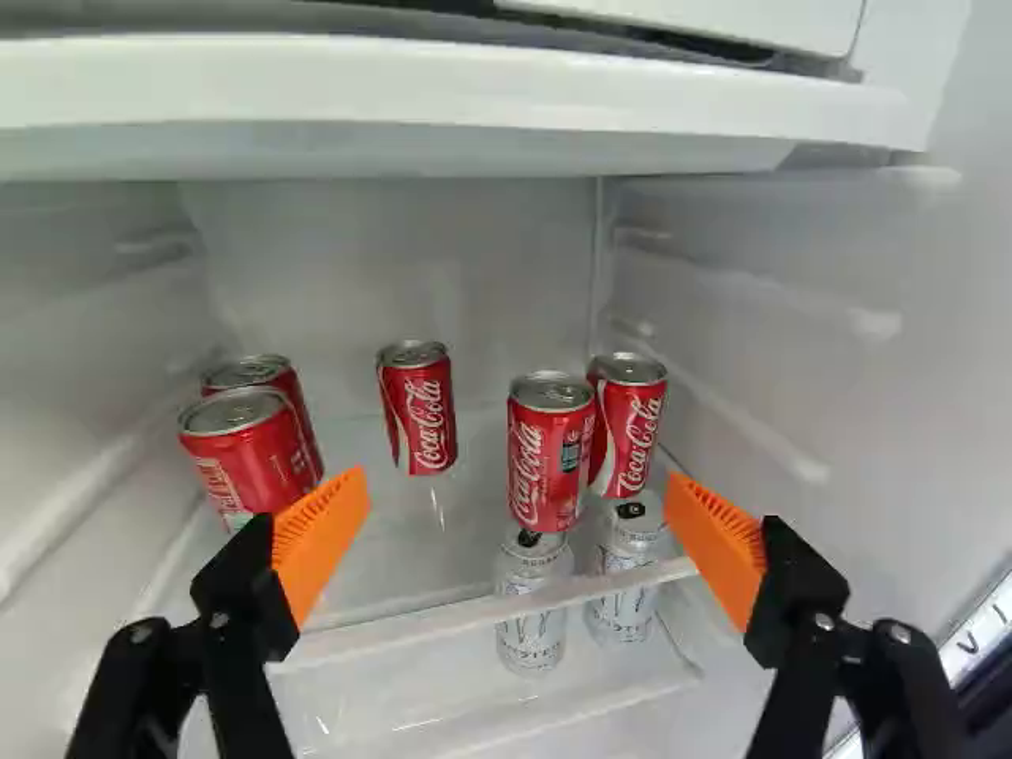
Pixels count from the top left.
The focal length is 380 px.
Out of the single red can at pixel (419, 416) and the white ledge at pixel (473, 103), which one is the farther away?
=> The single red can is deeper.
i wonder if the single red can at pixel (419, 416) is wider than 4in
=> no
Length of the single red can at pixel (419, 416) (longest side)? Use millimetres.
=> Maybe 114mm.
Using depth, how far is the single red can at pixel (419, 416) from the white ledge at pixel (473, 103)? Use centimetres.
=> Straight line: 23cm.
